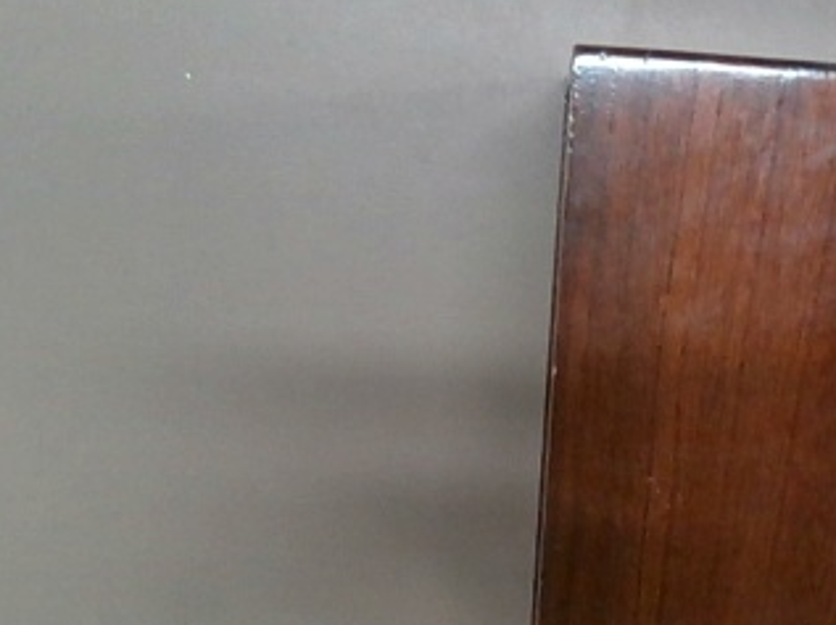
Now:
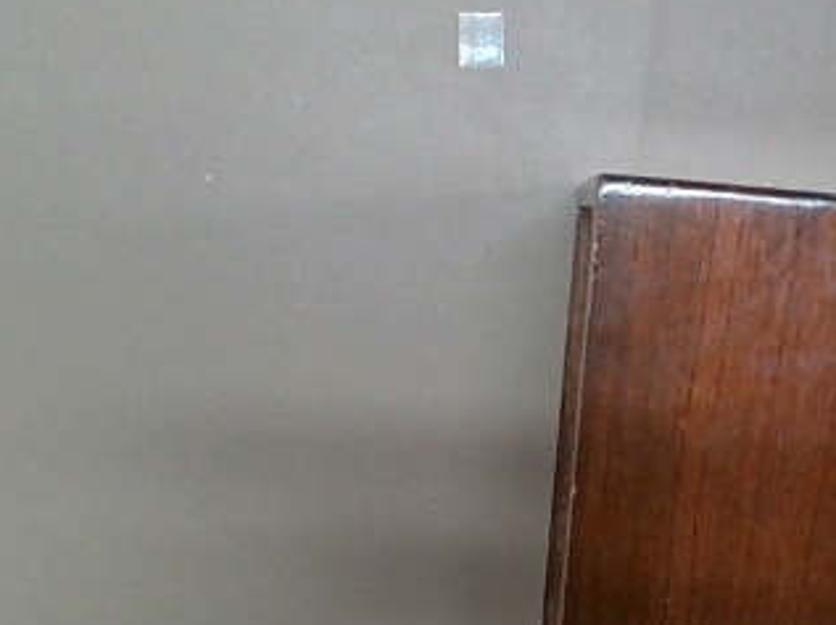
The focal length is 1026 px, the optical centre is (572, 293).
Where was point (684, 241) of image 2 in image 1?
[662, 113]
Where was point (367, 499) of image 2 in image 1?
[361, 398]
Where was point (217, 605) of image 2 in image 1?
[216, 505]
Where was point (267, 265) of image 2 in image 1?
[251, 164]
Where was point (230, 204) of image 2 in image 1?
[211, 102]
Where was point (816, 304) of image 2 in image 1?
[799, 177]
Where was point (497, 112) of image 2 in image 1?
[480, 1]
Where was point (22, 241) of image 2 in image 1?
[2, 144]
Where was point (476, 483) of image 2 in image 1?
[468, 381]
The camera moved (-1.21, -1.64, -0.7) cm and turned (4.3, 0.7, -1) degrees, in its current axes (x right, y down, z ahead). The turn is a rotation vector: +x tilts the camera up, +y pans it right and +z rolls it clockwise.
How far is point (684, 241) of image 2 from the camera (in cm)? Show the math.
Match in image 1: (662, 113)
Lens distortion: small
Corrected for the turn = (662, 113) rotated by (-4.3, -0.7, 1) degrees = (651, 193)
Disparity in y = 193 - 241 = -48 px
Pixels from centre = 193 - 293 = -100 px
Depth = (focal length * move down - pixels from centre * move ahead) / disparity = (1026 * (-1.64) - (-100) * (-0.7)) / (-48) = (-1682.64 - 70) / (-48) = -1752.64 / (-48) = 36.5 cm
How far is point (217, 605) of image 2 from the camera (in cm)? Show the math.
Match in image 1: (216, 505)
Lens distortion: small
Corrected for the turn = (216, 505) rotated by (-4.3, -0.7, 1) degrees = (191, 581)
Disparity in x = 191 - 217 = -26 px
Pixels from centre = 191 - 572 = -381 px
Depth = (focal length * move right - pixels from centre * move ahead) / disparity = (1026 * (-1.21) - (-381) * (-0.7)) / (-26) = (-1241.46 - 266.7) / (-26) = -1508.16 / (-26) = 58.0 cm
